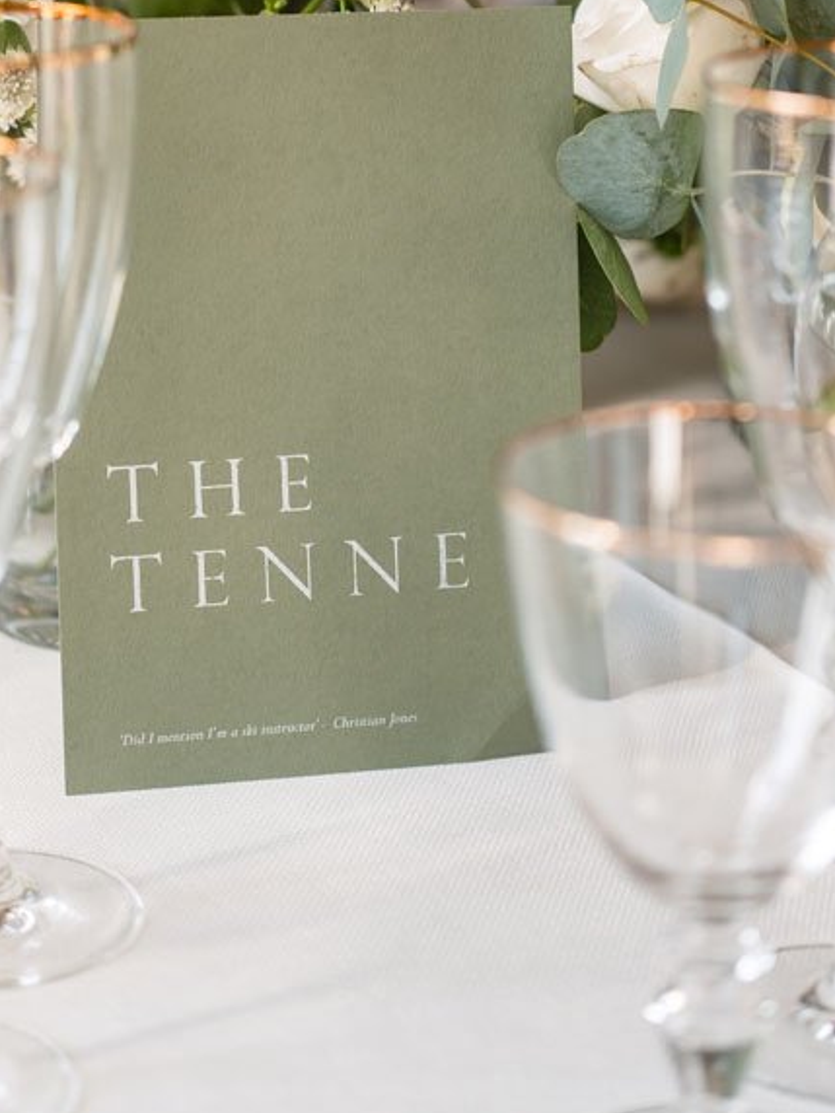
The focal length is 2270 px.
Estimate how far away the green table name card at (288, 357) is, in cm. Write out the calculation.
Endpoints: (317, 16), (317, 776)
Physical size ≈ 29.5 cm
Size in pixels = 776 - 16 = 760 px
Depth = focal length × physical size / size in pixels = 2270 × 29.5 / 760 = 88.1 cm
